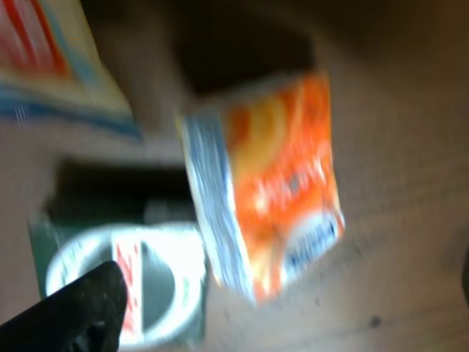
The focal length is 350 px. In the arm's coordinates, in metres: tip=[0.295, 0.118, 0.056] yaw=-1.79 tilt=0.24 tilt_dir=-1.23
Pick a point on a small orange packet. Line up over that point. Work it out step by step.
Small orange packet: pixel (265, 181)
Spot straight below the gripper: (267, 233)
Error right in the image ≈ -0.001 m
Error up in the image ≈ 0.019 m
Image right, in the arm's axes = (cos(yaw), sin(yaw)) = (cos(-1.79), sin(-1.79)) = (-0.217, -0.976)
Image up, in the arm's axes = (-sin(yaw), cos(yaw)) = (0.976, -0.217)
Move = error right × image right + error up × image up = -0.001 × (-0.217, -0.976) + 0.019 × (0.976, -0.217) = (0.019, -0.003) m
Target = tip + move = (0.295, 0.118) + (0.019, -0.003) = (0.314, 0.115) m
Distance to move = √(0.019² + (-0.003)²) = 0.019 m
Lined up already (within 0.02 m)? 0.019 < 0.02, so yes
